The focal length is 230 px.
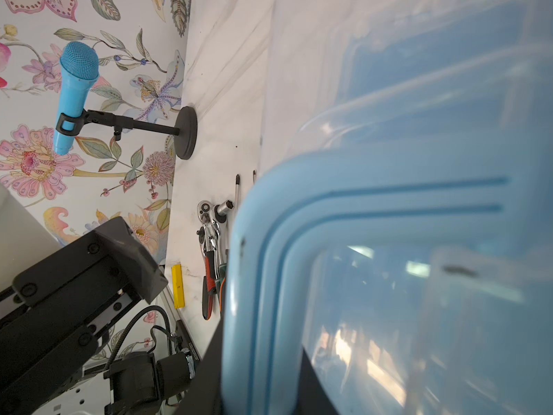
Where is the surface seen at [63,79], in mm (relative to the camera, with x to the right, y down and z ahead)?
(-322, -182, 310)

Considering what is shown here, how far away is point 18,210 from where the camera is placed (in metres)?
0.14

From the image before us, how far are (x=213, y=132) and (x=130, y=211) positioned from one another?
0.37m

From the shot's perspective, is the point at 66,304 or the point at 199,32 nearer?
the point at 66,304

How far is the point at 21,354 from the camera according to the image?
0.415 ft

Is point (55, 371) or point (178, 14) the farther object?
point (178, 14)

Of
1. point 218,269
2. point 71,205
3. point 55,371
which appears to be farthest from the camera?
point 71,205

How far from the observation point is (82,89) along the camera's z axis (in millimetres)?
326

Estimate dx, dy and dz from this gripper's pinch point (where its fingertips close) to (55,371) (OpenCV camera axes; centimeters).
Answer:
(-12.4, 4.9, 3.7)

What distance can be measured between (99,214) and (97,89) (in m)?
0.29

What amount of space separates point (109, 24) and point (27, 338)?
0.61 metres

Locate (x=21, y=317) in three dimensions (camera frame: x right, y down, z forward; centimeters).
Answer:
(-15.5, 6.3, 12.9)

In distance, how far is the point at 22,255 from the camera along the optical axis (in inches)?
5.48

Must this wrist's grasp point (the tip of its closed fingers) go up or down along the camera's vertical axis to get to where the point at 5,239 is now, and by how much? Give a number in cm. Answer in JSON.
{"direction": "up", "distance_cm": 2.7}

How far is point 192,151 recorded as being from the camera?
0.49 m

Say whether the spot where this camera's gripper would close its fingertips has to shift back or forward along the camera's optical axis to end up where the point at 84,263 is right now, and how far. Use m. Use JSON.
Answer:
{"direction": "forward", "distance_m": 0.056}

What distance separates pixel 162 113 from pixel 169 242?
328 millimetres

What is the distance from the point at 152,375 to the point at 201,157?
1.247 ft

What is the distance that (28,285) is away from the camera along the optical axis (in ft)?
0.43

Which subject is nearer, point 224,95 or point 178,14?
point 224,95

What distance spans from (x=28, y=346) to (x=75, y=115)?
1.253ft

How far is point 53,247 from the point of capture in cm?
15.3

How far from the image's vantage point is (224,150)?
382 mm

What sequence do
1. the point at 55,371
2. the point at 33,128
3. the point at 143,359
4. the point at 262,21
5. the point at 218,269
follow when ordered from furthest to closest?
the point at 33,128 → the point at 143,359 → the point at 218,269 → the point at 262,21 → the point at 55,371

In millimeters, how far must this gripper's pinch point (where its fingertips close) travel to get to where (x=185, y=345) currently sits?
475

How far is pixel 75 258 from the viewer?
14.9 centimetres

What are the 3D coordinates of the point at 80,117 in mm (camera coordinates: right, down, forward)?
(-351, -150, 372)
